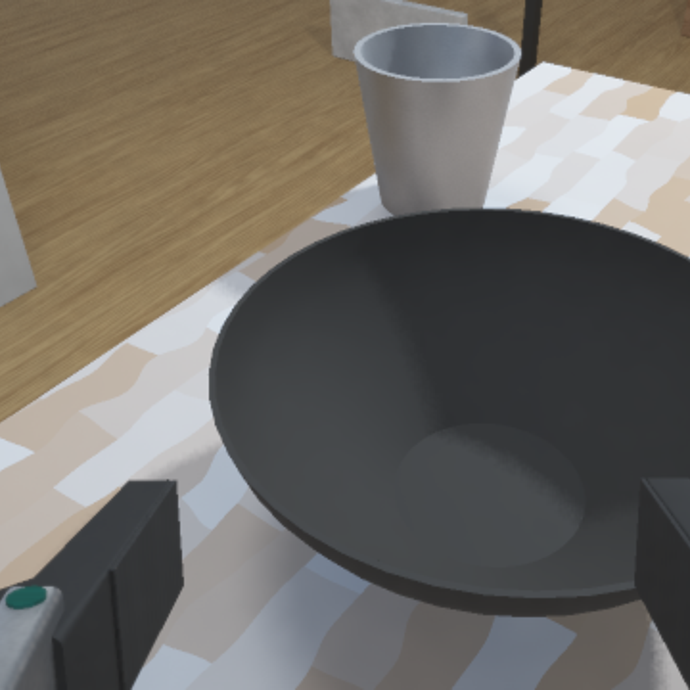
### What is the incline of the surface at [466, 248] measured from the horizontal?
62°

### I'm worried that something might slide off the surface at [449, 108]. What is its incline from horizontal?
81°

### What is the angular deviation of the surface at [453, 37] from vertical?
10°

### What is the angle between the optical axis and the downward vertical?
52°

